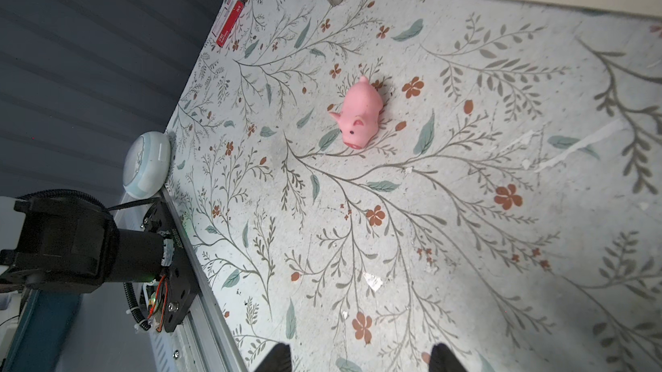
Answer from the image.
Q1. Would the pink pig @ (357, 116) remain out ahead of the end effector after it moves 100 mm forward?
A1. Yes

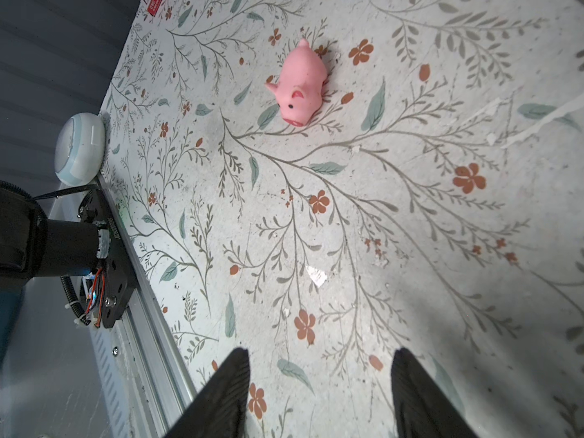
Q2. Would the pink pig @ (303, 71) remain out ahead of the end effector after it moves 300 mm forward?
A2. No

